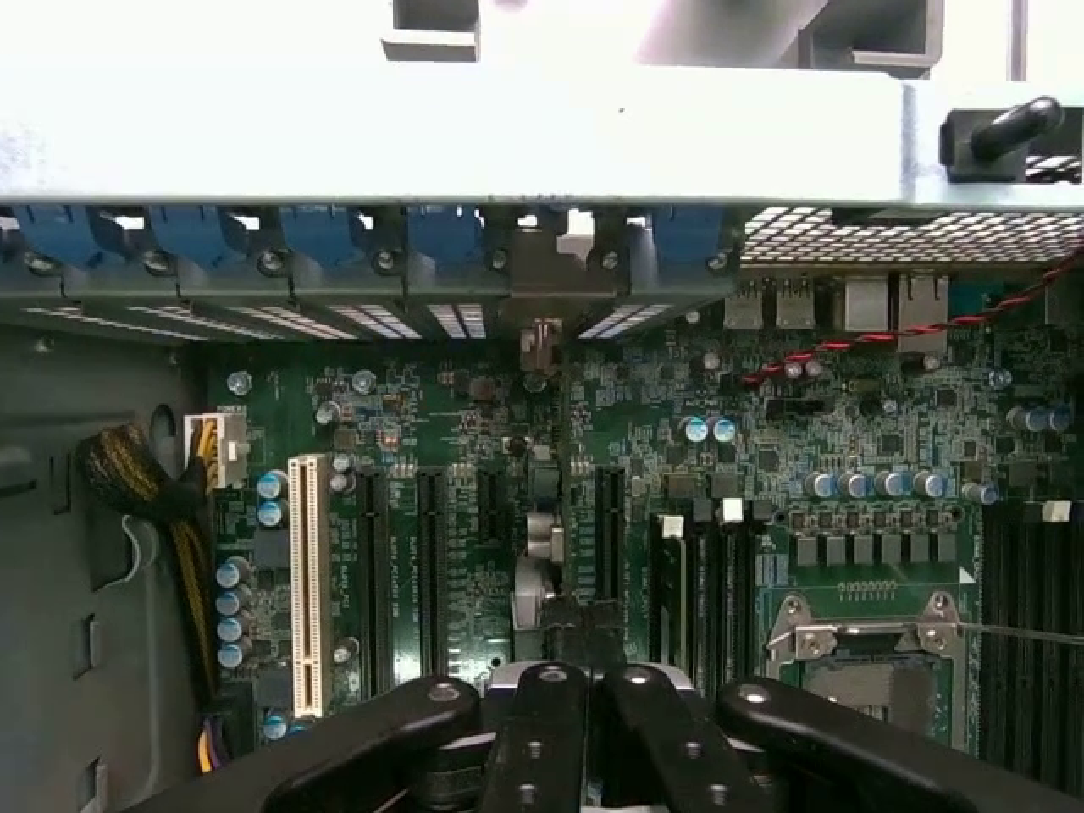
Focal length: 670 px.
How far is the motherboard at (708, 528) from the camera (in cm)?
24.0
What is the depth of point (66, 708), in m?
0.16
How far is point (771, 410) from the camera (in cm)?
23.5
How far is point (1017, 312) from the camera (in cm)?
23.8
